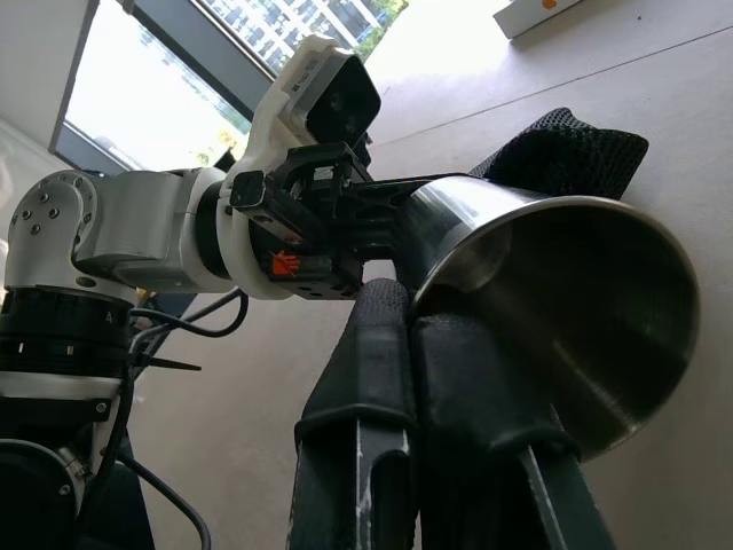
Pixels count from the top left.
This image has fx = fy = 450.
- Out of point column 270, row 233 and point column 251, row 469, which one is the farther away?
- Point column 251, row 469.
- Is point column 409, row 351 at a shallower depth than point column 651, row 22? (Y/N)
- Y.
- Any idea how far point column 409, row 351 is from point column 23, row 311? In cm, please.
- 21.6 cm.
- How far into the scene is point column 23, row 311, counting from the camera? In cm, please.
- 21.0 cm.
